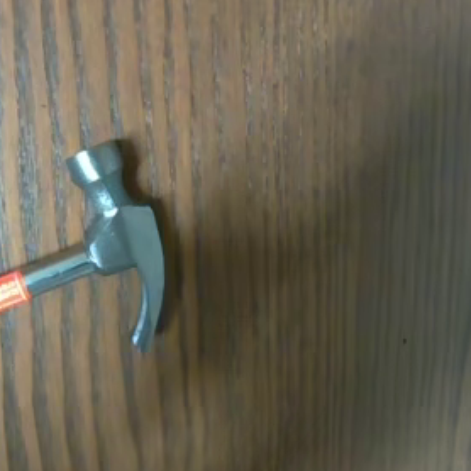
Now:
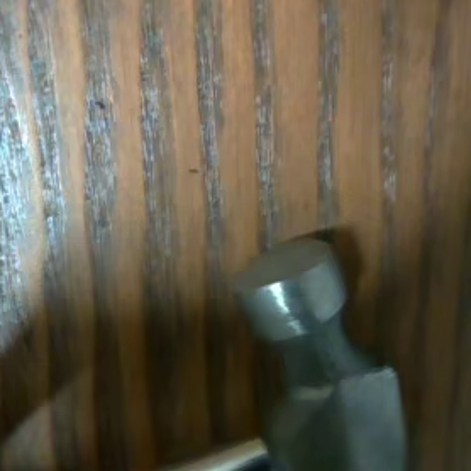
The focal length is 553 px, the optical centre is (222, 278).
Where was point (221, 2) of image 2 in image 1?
[54, 22]
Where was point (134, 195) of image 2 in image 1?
[12, 118]
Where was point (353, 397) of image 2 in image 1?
[129, 217]
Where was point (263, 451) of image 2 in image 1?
[87, 257]
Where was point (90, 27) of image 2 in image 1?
out of view
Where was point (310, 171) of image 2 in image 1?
[106, 108]
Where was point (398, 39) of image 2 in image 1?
[146, 44]
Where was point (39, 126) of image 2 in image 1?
out of view
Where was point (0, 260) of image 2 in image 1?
out of view
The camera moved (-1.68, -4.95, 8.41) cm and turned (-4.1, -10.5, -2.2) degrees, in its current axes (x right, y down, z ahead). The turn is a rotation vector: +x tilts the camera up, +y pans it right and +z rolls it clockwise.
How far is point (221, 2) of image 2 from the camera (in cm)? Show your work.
Same point in image 1: (54, 22)
Lens distortion: small
Without the rotation = (54, 22) rotated by (4.1, 10.5, 2.2) degrees = (167, -22)
Parallax in x = 167 - 221 = -54 px
Pixels from centre = 167 - 222 = -55 px
Depth = (focal length · move right - pixels from centre · move ahead) / parallax = (553 · (-1.68) - (-55) · 8.41) / (-54) = (-929.04 - (-462.55)) / (-54) = -466.49 / (-54) = 8.6 cm
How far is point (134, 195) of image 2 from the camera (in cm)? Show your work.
Same point in image 1: (12, 118)
Lens distortion: small
Without the rotation = (12, 118) rotated by (4.1, 10.5, 2.2) degrees = (125, 77)
Parallax in y = 77 - 195 = -118 px
Pixels from centre = 77 - 278 = -201 px
Depth = (focal length · move down - pixels from centre · move ahead) / parallax = (553 · (-4.95) - (-201) · 8.41) / (-118) = (-2737.35 - (-1690.41)) / (-118) = -1046.94 / (-118) = 8.9 cm
